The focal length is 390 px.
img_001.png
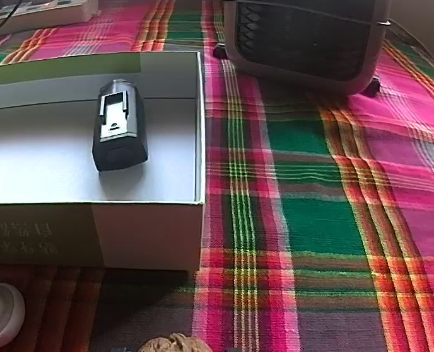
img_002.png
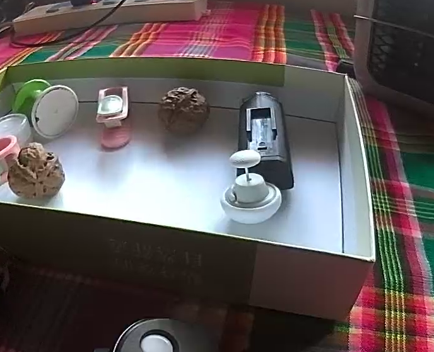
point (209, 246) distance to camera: 4.8 in.
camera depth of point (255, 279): 5.0 in.
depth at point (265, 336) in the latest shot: 5.1 in.
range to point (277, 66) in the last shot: 9.0 in.
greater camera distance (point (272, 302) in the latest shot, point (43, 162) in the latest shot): Point (43, 162) in the latest shot.
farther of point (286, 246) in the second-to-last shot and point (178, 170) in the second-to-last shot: Point (178, 170) in the second-to-last shot.
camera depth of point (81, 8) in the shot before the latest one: 16.6 in.
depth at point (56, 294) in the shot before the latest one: 5.4 in.
